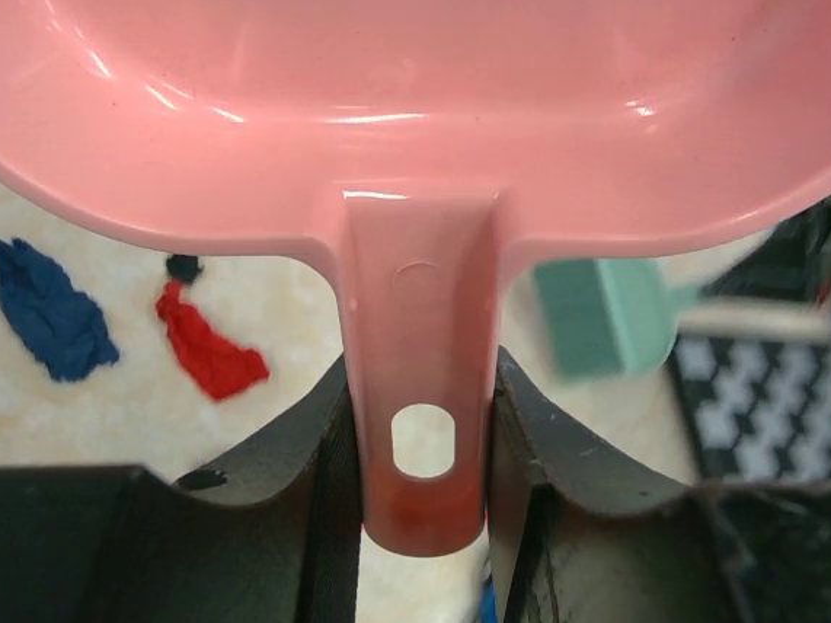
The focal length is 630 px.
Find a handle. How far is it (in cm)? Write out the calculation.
Location: (419, 270)
Edges: (350, 371), (492, 371)
Span in the image = 492 − 350 = 142 px
Physical span ≈ 2.5 cm
Depth = focal length × physical span / span in the image = 630 × 2.5 / 142 = 11.1 cm
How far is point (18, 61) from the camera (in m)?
0.094
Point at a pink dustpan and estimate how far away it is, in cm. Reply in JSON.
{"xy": [424, 109], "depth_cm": 11.2}
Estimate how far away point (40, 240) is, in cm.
51.5
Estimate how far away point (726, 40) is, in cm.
10.4
